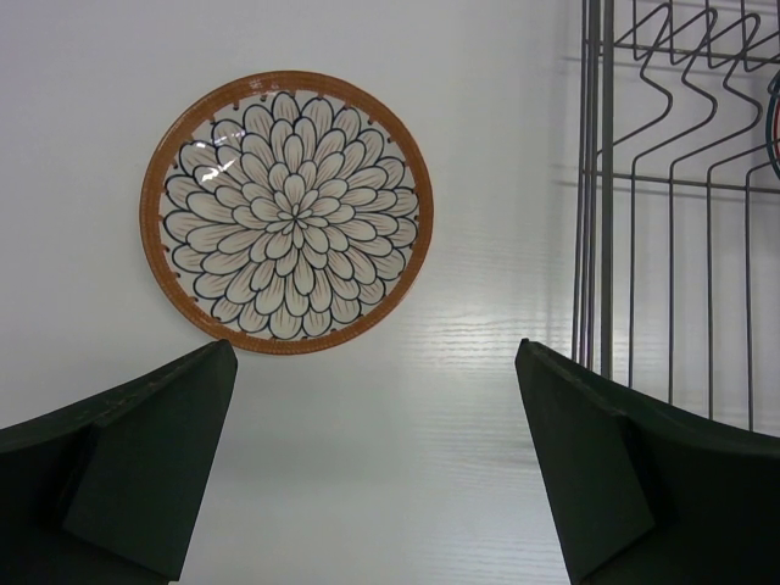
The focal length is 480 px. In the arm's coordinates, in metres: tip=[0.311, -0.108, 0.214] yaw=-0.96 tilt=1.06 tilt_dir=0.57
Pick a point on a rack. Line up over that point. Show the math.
Rack: at (678, 88)
Where the gripper would land: (365, 370)
Offset right in the image: about 0.258 m
Offset up in the image: about 0.226 m
Image right, in the arm's axes = (cos(yaw), sin(yaw)) = (cos(-0.96), sin(-0.96)) = (0.574, -0.819)
Image up, in the arm's axes = (-sin(yaw), cos(yaw)) = (0.819, 0.574)
Move = offset right * image right + offset up * image up = 0.258 * (0.574, -0.819) + 0.226 * (0.819, 0.574) = (0.333, -0.082) m
New position = tip + move = (0.311, -0.108) + (0.333, -0.082) = (0.644, -0.190) m
Distance to move = sqrt(0.333^2 + (-0.082)^2) = 0.343 m
Lined up before the move (within 0.02 m)? 0.343 >= 0.02, so no
